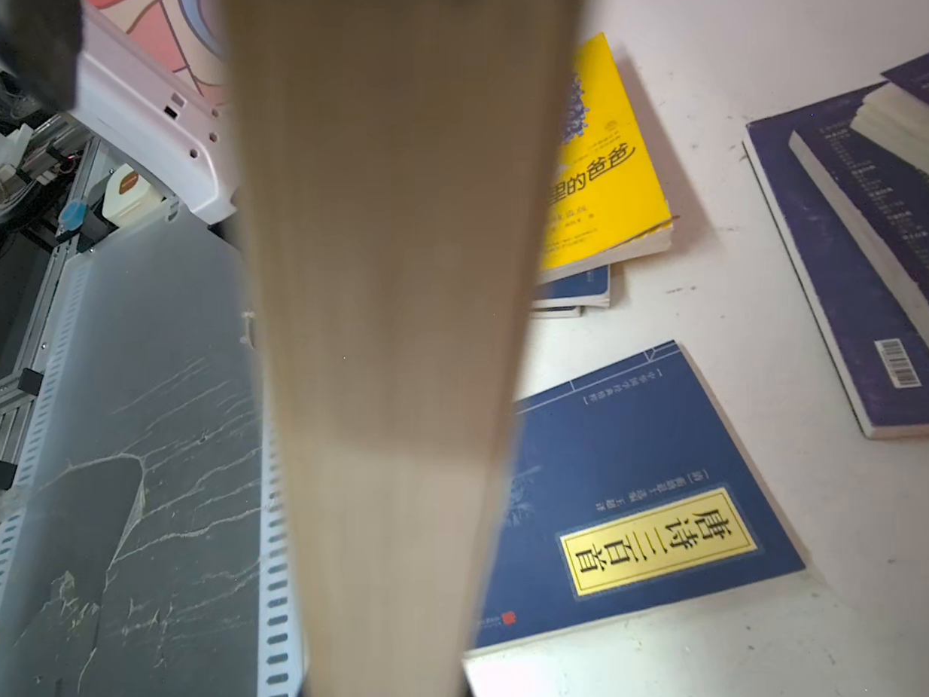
Query: After a left-right flip of the image, is the navy book seen at <904, 395> to the right or left of the yellow book seen at <607, 226>?
Result: left
Query: To have a horizontal scan of the image reach the yellow book seen at <607, 226> only after the navy book seen at <904, 395>, should it begin at the left or right edge?
Result: right
